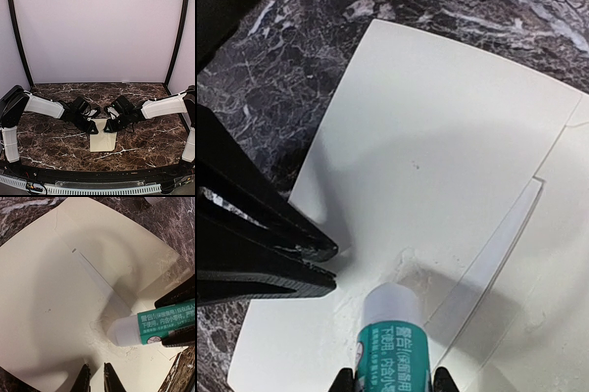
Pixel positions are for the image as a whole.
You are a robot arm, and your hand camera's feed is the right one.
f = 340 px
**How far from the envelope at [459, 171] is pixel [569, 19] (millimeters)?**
Around 76 mm.

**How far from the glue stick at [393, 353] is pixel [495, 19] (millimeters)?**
Around 125 mm.

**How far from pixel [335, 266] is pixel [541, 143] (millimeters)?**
Around 95 mm.

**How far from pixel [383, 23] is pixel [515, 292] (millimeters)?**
Around 124 mm.

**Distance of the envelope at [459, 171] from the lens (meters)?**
Maybe 0.121 m.

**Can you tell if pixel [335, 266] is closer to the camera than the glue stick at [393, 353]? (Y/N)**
N

